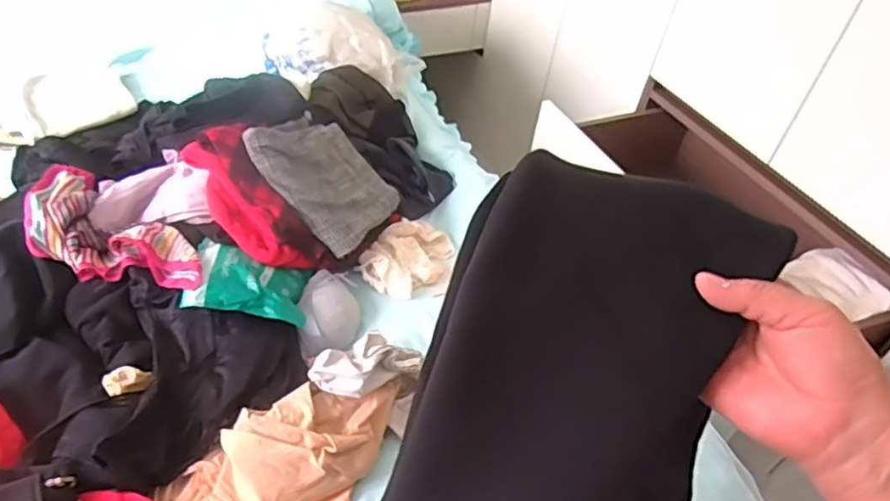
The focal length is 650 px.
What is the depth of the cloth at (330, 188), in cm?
112.1
